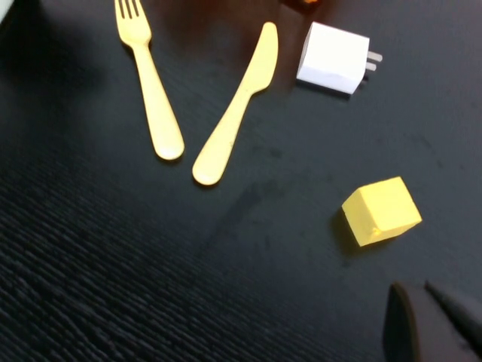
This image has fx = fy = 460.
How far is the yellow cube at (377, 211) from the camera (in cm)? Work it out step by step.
True size: about 5.0 cm
Opposite edges: (349, 226), (411, 195)
Apparent size = sqrt((411 - 349)^2 + (226 - 195)^2) = 69 px
Depth = focal length * true size / apparent size = 460 * 5.0 / 69 = 33.3 cm
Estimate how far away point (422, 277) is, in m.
0.347
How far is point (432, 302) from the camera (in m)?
0.101
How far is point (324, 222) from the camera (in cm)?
35.2
